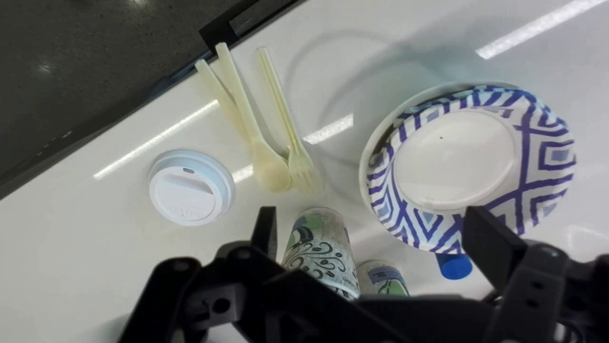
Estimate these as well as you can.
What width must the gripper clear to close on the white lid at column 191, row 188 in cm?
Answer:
Approximately 8.7 cm.
